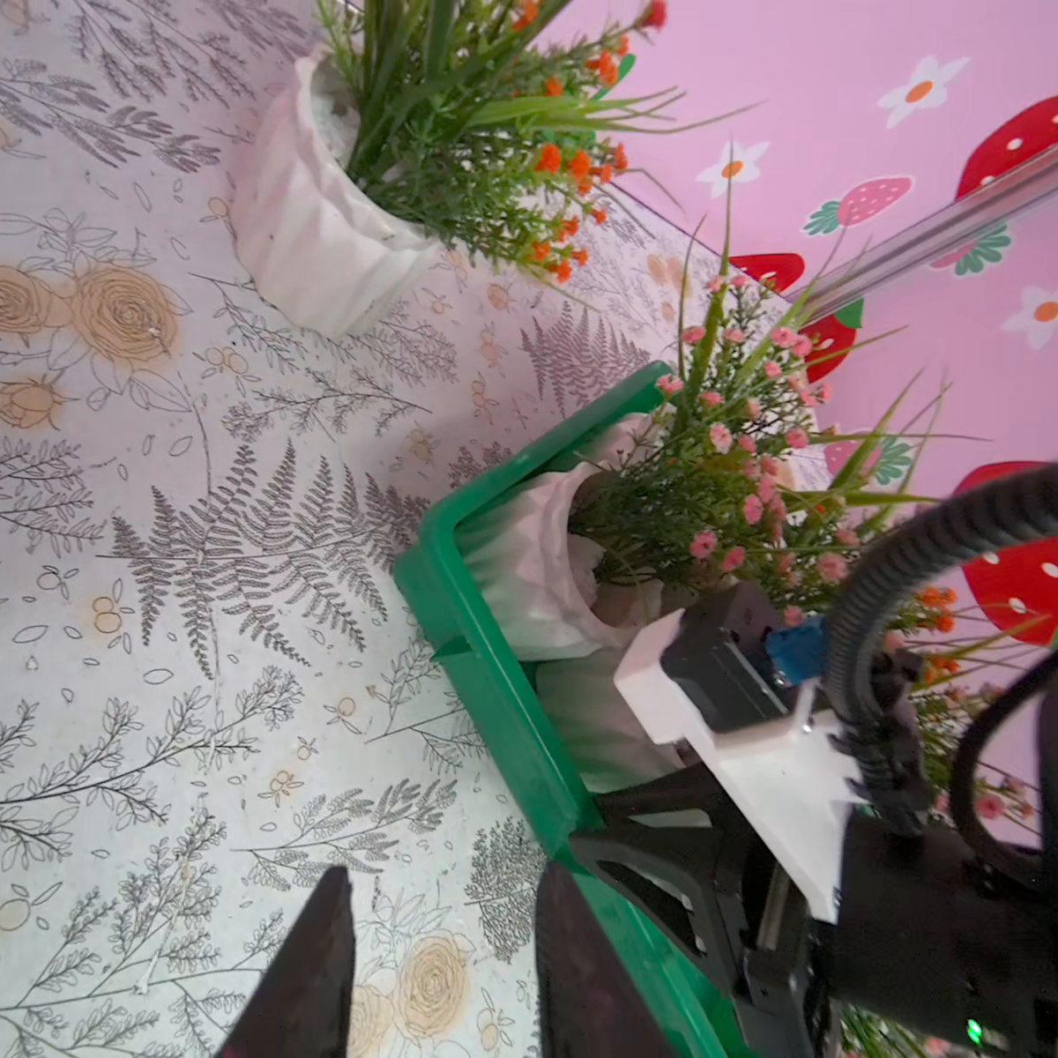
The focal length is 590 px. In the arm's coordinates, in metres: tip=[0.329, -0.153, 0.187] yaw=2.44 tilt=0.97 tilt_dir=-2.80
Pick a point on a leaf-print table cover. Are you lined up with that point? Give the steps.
Leaf-print table cover: at (41, 689)
Where the gripper would land if it went straight down: (187, 811)
Offset right in the picture ≈ -0.054 m
Offset up in the picture ≈ 0.041 m
Picture right, in the arm's axes = (cos(yaw), sin(yaw)) = (cos(2.44), sin(2.44)) = (-0.764, 0.645)
Picture up, in the arm's axes = (-sin(yaw), cos(yaw)) = (-0.645, -0.764)
Move = offset right × picture right + offset up × picture up = -0.054 × (-0.764, 0.645) + 0.041 × (-0.645, -0.764) = (0.015, -0.066) m
Goal = tip + move = (0.329, -0.153) + (0.015, -0.066) = (0.344, -0.219) m
Distance to move = √(0.015² + (-0.066)²) = 0.068 m
Lined up (within 0.02 m)? 0.068 ≥ 0.02, so no
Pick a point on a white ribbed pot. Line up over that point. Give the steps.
White ribbed pot: at (329, 255)
Where the gripper would land if it went straight down: (187, 811)
Offset right in the picture ≈ 0.016 m
Offset up in the picture ≈ 0.213 m
Picture right, in the arm's axes = (cos(yaw), sin(yaw)) = (cos(2.44), sin(2.44)) = (-0.764, 0.645)
Picture up, in the arm's axes = (-sin(yaw), cos(yaw)) = (-0.645, -0.764)
Move = offset right × picture right + offset up × picture up = 0.016 × (-0.764, 0.645) + 0.213 × (-0.645, -0.764) = (-0.150, -0.152) m
Goal = tip + move = (0.329, -0.153) + (-0.150, -0.152) = (0.179, -0.305) m
Distance to move = √((-0.150)² + (-0.152)²) = 0.214 m
Already lined up (within 0.02 m)? 0.214 ≥ 0.02, so no
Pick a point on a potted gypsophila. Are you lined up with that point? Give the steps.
Potted gypsophila: at (435, 130)
Where the gripper would land if it went straight down: (187, 811)
Offset right in the picture ≈ 0.027 m
Offset up in the picture ≈ 0.225 m
Picture right, in the arm's axes = (cos(yaw), sin(yaw)) = (cos(2.44), sin(2.44)) = (-0.764, 0.645)
Picture up, in the arm's axes = (-sin(yaw), cos(yaw)) = (-0.645, -0.764)
Move = offset right × picture right + offset up × picture up = 0.027 × (-0.764, 0.645) + 0.225 × (-0.645, -0.764) = (-0.166, -0.154) m
Goal = tip + move = (0.329, -0.153) + (-0.166, -0.154) = (0.163, -0.307) m
Distance to move = √((-0.166)² + (-0.154)²) = 0.226 m
Lined up (within 0.02 m)? 0.226 ≥ 0.02, so no
